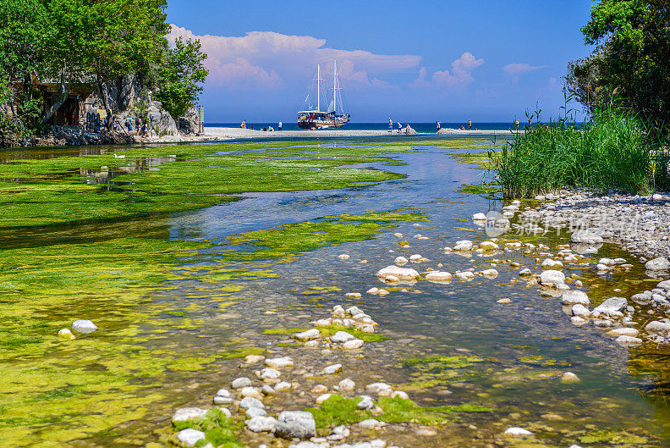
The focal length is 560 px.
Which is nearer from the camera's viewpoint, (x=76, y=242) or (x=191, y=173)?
(x=76, y=242)

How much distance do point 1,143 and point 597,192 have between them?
43.6 metres

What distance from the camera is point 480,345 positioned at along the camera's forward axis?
5.38 m

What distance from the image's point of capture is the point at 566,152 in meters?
16.3

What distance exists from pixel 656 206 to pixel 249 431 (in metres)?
12.3

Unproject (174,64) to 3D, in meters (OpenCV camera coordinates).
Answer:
(-18.85, -18.70, 65.58)

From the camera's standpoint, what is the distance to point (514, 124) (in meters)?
15.8

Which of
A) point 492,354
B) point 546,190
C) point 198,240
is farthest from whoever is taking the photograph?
point 546,190

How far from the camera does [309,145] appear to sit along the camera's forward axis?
5693 centimetres

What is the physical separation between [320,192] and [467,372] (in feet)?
45.7

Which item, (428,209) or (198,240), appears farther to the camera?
(428,209)

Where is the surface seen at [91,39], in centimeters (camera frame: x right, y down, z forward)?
(-2031, -1540, 4655)

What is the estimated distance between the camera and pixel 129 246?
9948 millimetres

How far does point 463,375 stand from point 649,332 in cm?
229

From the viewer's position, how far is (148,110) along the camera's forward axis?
6165cm

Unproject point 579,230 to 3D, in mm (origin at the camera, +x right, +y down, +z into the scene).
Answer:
(4878, 134, 11125)

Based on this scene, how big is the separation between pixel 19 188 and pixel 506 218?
1534 cm

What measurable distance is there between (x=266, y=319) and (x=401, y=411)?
241cm

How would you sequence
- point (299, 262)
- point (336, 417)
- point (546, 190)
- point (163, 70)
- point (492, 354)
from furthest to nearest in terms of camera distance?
point (163, 70)
point (546, 190)
point (299, 262)
point (492, 354)
point (336, 417)

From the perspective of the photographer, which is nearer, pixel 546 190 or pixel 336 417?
pixel 336 417

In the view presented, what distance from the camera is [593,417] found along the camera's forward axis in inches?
157

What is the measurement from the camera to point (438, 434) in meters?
3.75

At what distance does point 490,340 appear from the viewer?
553cm
